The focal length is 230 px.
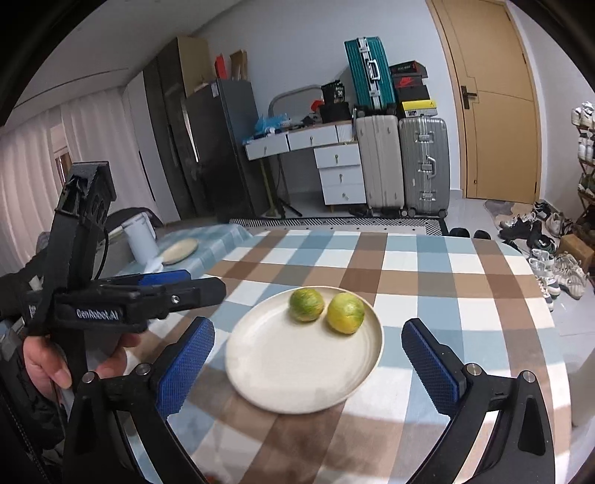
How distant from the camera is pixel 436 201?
1407 mm

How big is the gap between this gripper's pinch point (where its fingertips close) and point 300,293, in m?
0.17

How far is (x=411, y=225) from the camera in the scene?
1434mm

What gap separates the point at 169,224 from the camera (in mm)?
2661

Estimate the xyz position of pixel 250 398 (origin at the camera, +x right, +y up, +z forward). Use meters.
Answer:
(-0.059, -0.144, 0.197)

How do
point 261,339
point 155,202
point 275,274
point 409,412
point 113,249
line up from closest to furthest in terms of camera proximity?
point 409,412, point 261,339, point 275,274, point 113,249, point 155,202

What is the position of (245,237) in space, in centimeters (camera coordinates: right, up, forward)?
(-29.3, 9.3, 103.6)

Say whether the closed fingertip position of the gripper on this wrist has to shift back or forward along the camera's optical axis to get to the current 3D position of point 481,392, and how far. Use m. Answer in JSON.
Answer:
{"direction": "back", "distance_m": 0.080}

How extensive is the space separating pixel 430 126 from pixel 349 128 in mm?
579

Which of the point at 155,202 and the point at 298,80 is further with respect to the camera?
the point at 155,202

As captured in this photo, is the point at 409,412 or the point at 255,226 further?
the point at 255,226

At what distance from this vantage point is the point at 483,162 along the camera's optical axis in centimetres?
144.8

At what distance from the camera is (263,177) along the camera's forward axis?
2084 mm

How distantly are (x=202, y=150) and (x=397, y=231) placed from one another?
6.167 feet

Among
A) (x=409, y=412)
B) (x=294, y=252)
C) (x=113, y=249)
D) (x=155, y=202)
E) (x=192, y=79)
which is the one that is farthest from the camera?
(x=155, y=202)

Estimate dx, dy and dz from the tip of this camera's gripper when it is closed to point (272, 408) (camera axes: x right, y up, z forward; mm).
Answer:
(-35, -110, 56)

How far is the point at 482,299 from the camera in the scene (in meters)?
0.26

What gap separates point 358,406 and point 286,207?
2.09 m

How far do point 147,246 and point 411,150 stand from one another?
65.08 inches

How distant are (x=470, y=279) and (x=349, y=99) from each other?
1674 millimetres

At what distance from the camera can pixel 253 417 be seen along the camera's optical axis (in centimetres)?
19.8

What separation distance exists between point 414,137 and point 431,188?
1.232 ft

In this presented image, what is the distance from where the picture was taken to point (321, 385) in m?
0.22

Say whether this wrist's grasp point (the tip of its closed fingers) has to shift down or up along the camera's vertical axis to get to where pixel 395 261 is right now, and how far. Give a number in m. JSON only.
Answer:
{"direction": "up", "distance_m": 0.030}

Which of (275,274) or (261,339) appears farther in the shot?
(275,274)

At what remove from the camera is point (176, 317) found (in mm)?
372

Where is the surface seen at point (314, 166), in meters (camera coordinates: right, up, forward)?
(0.061, 0.862, 2.058)
